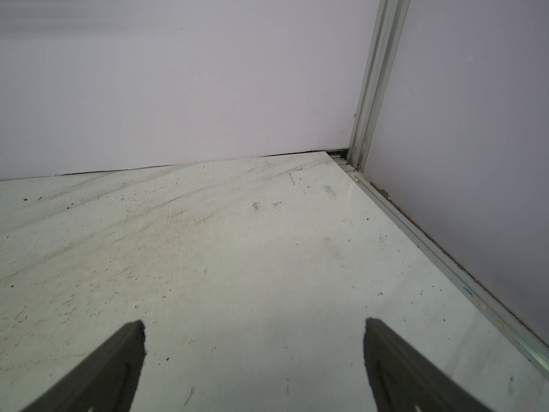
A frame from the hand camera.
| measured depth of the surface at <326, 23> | 38.7 cm |
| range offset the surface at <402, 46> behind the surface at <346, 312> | 14.7 cm |
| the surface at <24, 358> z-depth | 17.2 cm |
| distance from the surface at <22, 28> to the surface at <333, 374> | 53.2 cm |
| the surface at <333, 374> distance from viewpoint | 19.1 cm |
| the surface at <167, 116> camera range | 38.8 cm |
